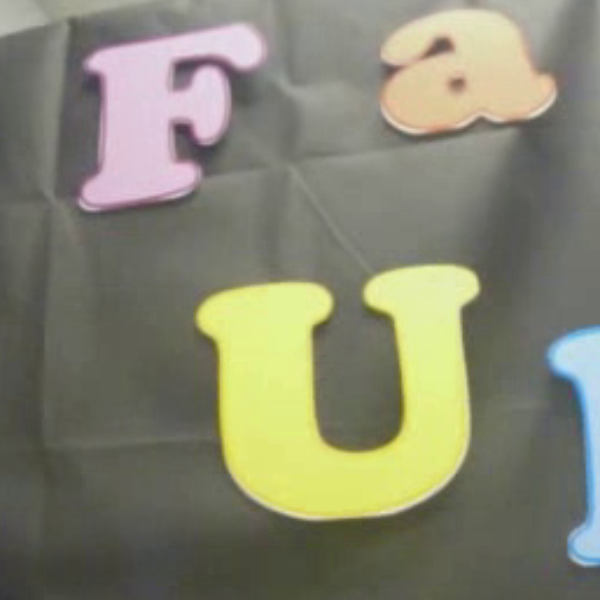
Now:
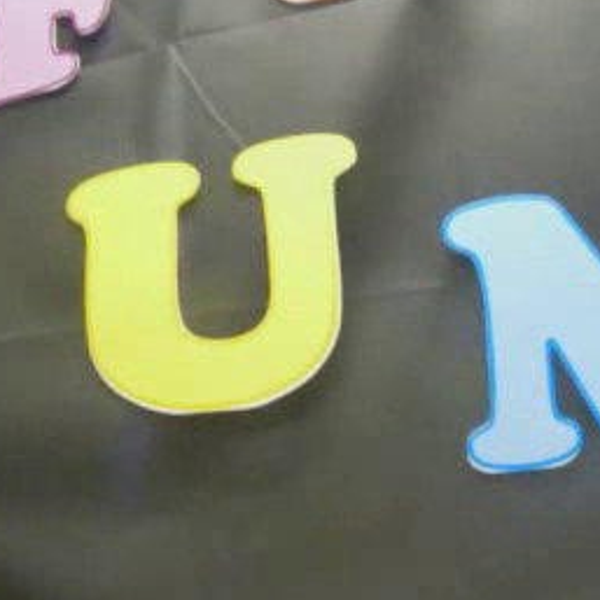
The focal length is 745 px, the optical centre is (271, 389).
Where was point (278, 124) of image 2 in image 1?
[401, 253]
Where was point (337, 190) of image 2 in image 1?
[462, 319]
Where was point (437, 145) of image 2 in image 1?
[541, 277]
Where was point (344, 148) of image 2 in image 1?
[468, 280]
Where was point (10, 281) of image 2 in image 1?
[133, 386]
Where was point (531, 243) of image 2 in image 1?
out of view
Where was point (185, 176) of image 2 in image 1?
[318, 298]
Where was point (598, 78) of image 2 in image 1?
out of view
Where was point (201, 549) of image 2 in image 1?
out of view
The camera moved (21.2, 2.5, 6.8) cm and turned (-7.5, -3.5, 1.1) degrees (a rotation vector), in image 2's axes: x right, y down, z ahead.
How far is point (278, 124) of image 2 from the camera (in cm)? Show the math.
Match in image 1: (401, 253)
Lens distortion: too large to triangulate
Estimated depth ≈ 84.4 cm
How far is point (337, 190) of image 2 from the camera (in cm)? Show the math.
Match in image 1: (462, 319)
Lens distortion: too large to triangulate
Estimated depth ≈ 81.6 cm
